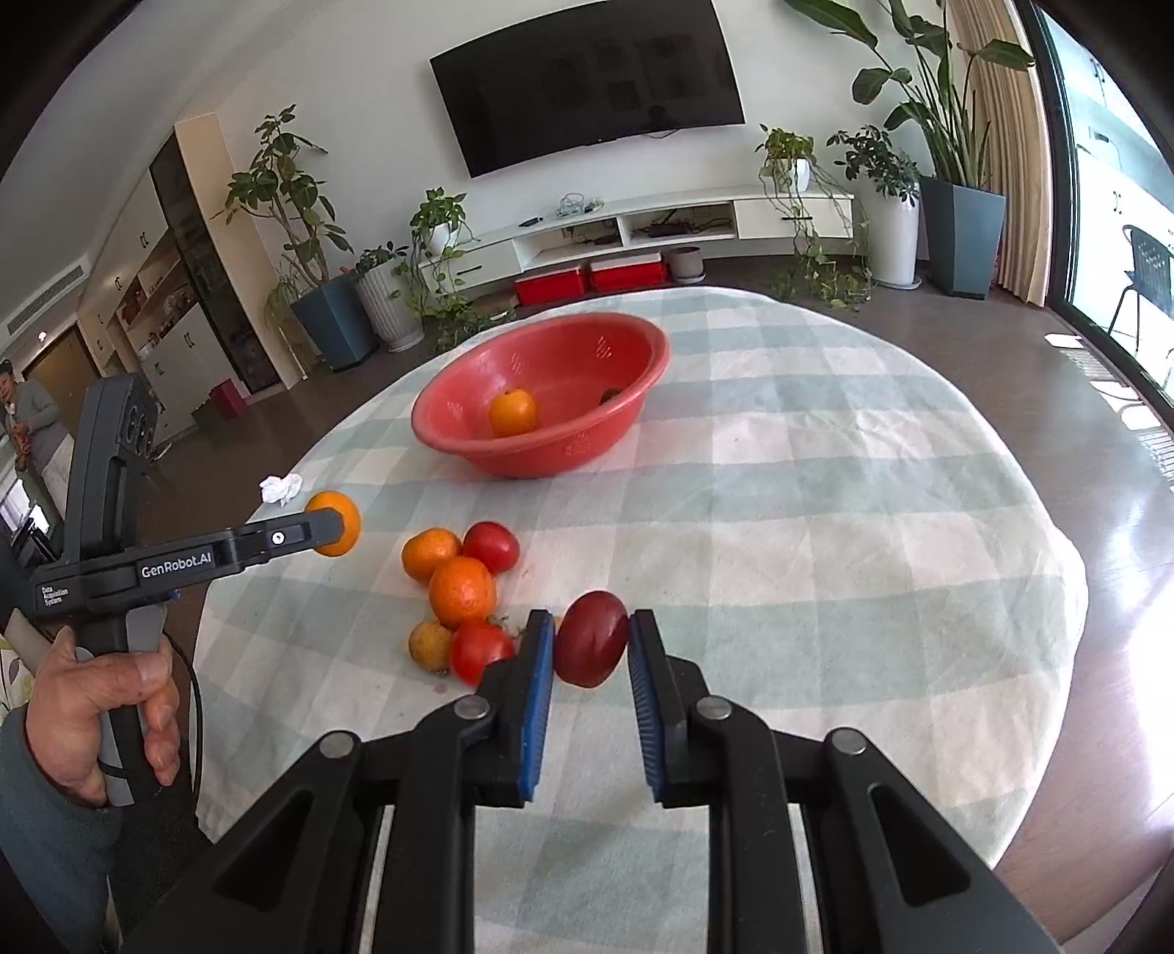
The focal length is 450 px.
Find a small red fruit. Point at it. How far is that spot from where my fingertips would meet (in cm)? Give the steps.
Where the fingertips would meet: pixel (591, 633), depth: about 12.9 cm
Small red fruit: pixel (491, 544), depth: about 24.5 cm
Ahead = object depth - fingertip depth = 24.5 - 12.9 = 11.6 cm
Right of the fingertips: about -5.5 cm
Down from the fingertips: about -1.7 cm
Straight-line distance = sqrt(ahead^2 + right^2 + down^2) = sqrt(11.6^2 + (-5.5)^2 + (-1.7)^2) = 12.9 cm
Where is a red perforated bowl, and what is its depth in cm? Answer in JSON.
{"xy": [569, 359], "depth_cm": 39.0}
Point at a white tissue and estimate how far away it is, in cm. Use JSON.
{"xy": [275, 488], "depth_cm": 37.9}
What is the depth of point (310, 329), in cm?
214.3
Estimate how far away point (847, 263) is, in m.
1.593
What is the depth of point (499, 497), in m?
0.309
